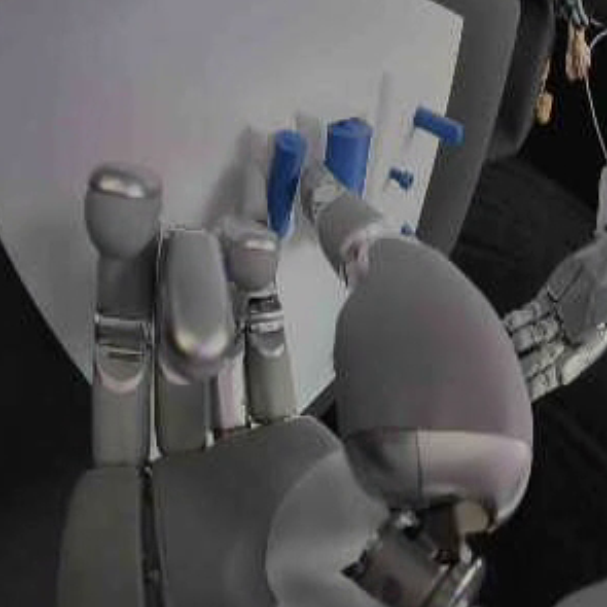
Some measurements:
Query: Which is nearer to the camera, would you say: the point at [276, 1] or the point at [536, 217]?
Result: the point at [276, 1]
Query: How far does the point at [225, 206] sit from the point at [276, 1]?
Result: 8 centimeters
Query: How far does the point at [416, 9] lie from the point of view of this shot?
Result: 15 centimeters
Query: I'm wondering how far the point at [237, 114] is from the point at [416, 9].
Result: 16 centimeters
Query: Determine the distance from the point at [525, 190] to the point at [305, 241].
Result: 253 centimeters
